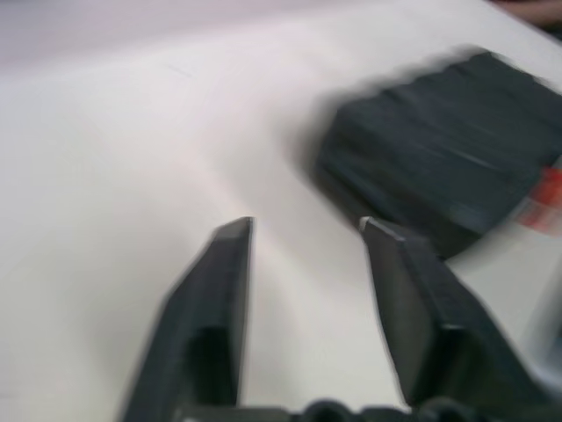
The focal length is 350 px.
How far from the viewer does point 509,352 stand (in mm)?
63

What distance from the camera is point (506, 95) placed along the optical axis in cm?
28.8

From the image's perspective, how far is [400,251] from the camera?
2.95 inches

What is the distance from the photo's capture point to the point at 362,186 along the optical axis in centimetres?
21.5

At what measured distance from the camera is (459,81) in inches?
11.26

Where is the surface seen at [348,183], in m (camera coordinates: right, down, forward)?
(0.042, -0.018, 0.220)

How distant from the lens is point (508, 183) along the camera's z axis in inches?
8.44

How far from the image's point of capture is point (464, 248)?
20.0 centimetres

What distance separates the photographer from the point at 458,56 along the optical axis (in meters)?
0.32

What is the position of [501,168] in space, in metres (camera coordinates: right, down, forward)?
(0.143, -0.028, 0.222)

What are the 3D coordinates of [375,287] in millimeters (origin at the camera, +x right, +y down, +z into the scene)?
(24, 19, 90)

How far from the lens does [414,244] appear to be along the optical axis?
0.253 ft
